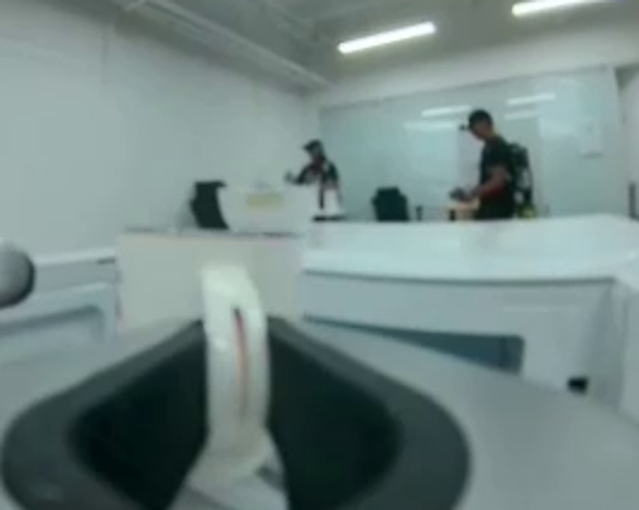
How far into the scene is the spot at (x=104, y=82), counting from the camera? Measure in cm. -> The camera is 270.9 cm from the spot at (x=104, y=82).
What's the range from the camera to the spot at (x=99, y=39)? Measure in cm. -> Depth: 256.8 cm.
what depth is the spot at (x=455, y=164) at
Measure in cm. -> Depth: 495.0 cm.
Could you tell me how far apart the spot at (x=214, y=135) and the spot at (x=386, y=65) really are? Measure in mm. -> About 3057 mm apart.
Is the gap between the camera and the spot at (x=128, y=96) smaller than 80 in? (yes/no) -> no
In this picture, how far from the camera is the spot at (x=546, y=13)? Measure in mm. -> Approximately 3927 mm.
